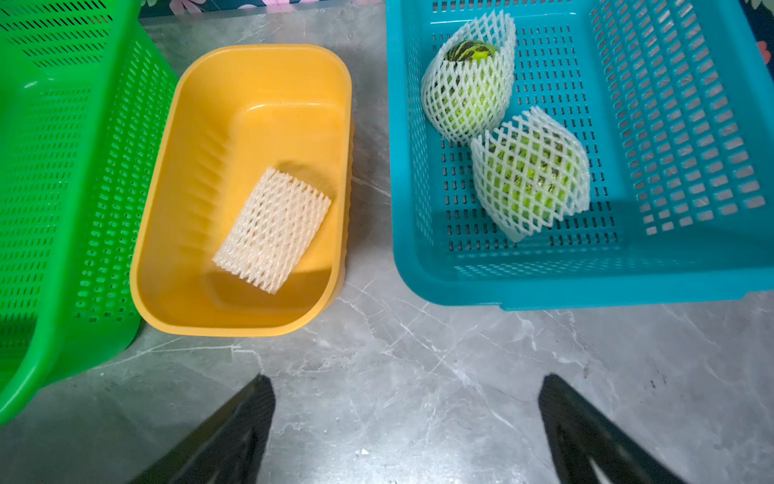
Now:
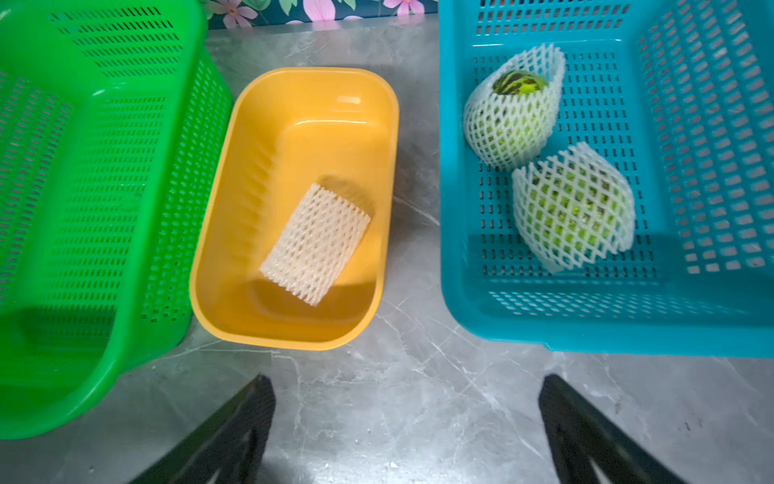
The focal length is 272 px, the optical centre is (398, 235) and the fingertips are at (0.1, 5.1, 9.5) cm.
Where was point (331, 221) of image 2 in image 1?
[287, 204]
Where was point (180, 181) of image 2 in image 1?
[117, 169]
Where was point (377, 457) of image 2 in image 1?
[348, 445]
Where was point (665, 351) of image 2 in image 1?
[619, 301]
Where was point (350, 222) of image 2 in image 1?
[308, 205]
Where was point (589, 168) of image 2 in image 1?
[542, 131]
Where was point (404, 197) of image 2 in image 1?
[366, 178]
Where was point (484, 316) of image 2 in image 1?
[439, 281]
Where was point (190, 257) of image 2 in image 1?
[133, 250]
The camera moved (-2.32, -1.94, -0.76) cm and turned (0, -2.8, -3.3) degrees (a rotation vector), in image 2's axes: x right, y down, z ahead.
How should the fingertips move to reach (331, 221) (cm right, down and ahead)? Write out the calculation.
Match in image 1: (287, 204)
Lens distortion: small
Corrected for the turn = (287, 204) rotated by (0, 2.8, 3.3) degrees = (304, 199)
Disparity in x = 304 - 331 = -27 px
Pixels from centre = 304 - 398 = -94 px
Depth = (focal length × move right - pixels from centre × move ahead) / disparity = (272 × (-2.32) - (-94) × (-0.76)) / (-27) = (-631.04 - 71.44) / (-27) = -702.48 / (-27) = 26.0 cm
Right of the camera = (x - centre x) × depth / focal length = (331 - 398) × 26.0 / 272 = -6.4 cm
Down from the camera = (y - centre y) × depth / focal length = (221 - 235) × 26.0 / 272 = -1.3 cm
From the fingertips = (right, down, depth) - fingertips = (-6.4, -1.3, 26.0) - (0.1, 5.1, 9.5) = (-6.5, -6.4, 16.5) cm
Between the fingers? no
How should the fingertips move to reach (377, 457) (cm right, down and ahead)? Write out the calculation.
Match in image 1: (348, 445)
Lens distortion: small
Corrected for the turn = (348, 445) rotated by (0, 2.8, 3.3) degrees = (350, 440)
Disparity in x = 350 - 377 = -27 px
Pixels from centre = 350 - 398 = -48 px
Depth = (focal length × move right - pixels from centre × move ahead) / disparity = (272 × (-2.32) - (-48) × (-0.76)) / (-27) = (-631.04 - 36.48) / (-27) = -667.52 / (-27) = 24.7 cm
Right of the camera ≈ -2.0 cm
Down from the camera ≈ 18.9 cm
From the fingertips = (right, down, depth) - fingertips = (-2.0, 18.9, 24.7) - (0.1, 5.1, 9.5) = (-2.1, 13.8, 15.2) cm
Between the fingers? no
